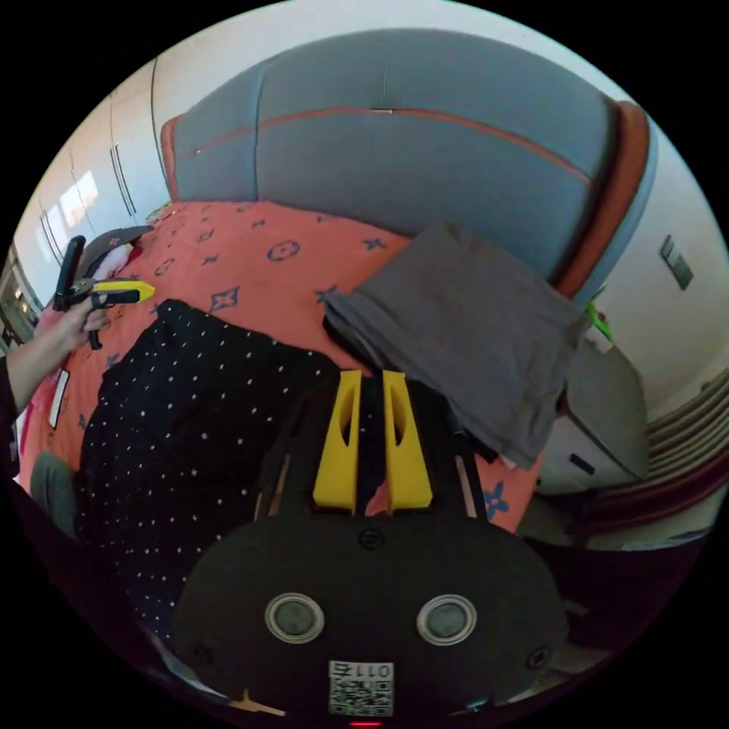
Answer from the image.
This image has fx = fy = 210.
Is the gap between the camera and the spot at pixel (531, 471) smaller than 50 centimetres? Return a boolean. true
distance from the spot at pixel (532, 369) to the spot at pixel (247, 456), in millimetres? 364 millimetres
